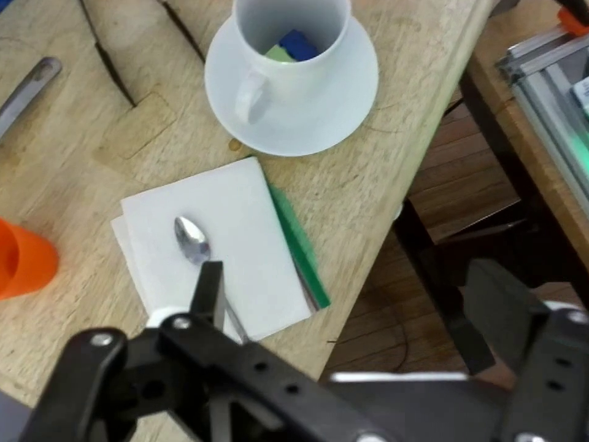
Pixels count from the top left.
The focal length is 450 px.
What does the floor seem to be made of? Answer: Wooden boards
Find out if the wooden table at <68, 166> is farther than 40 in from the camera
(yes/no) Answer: no
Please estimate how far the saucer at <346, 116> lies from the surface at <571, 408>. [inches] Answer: Around 15.4 in, point to point.
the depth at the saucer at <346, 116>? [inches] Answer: 17.6 in from the camera.
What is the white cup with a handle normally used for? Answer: Drinking hot drinks
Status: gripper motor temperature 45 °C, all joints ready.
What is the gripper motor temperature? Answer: The gripper motor temperature is 45 °C.
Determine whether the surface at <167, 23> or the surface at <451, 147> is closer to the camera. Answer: the surface at <167, 23>
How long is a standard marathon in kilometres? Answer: A standard marathon is about 42.2 kilometres long.
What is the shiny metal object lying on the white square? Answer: It is a spoon.
